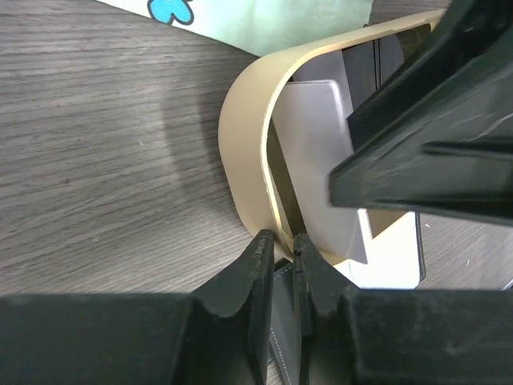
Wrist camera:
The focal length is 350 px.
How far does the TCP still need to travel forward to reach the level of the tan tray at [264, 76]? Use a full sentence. The fingertips would draw level with the tan tray at [264, 76] after a forward move of 1.3 inches.
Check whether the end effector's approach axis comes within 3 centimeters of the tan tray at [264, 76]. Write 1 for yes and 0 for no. 0
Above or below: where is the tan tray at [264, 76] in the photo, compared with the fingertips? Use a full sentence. The tan tray at [264, 76] appears above the fingertips in the photo.
